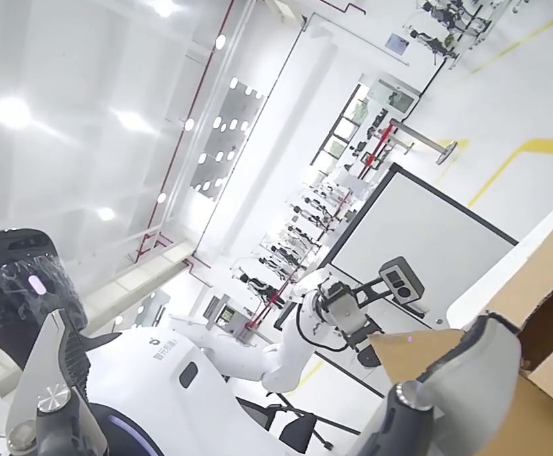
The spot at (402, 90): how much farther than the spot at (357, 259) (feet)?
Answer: 14.0
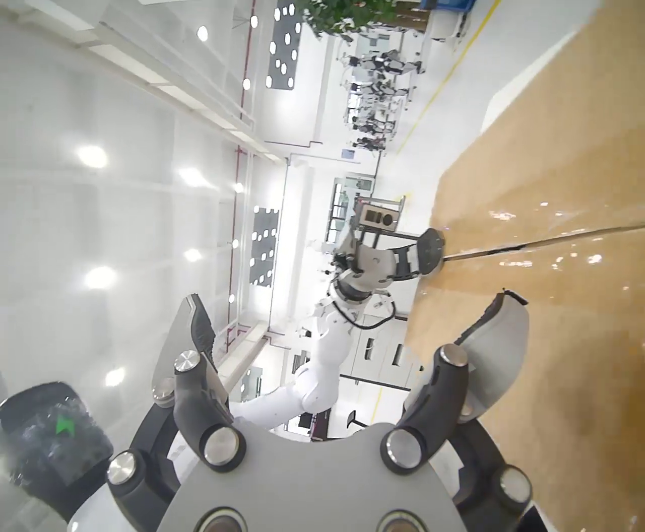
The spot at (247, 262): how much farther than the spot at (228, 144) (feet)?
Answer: 3.0
